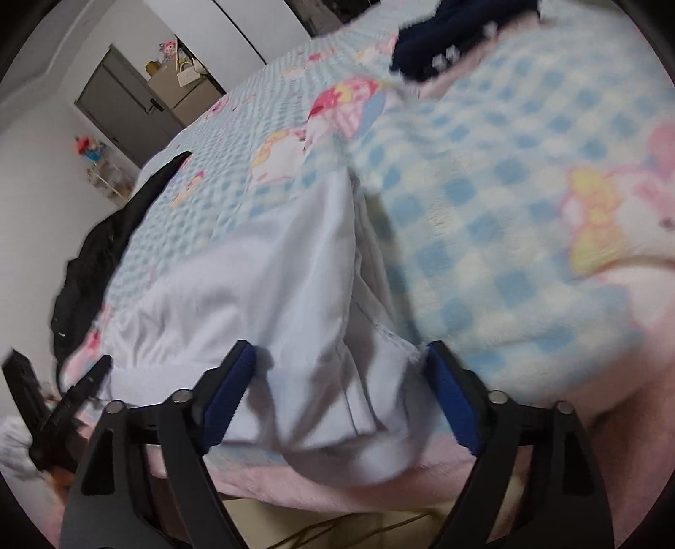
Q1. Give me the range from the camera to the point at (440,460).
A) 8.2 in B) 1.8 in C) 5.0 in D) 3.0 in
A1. D

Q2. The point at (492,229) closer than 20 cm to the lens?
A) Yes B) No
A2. A

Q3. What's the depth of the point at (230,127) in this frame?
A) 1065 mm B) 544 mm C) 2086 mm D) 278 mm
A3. B

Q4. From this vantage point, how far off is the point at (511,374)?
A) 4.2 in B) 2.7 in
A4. B

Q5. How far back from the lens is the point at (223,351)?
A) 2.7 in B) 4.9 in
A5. B

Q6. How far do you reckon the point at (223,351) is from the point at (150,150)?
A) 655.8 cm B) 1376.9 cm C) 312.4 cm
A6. C

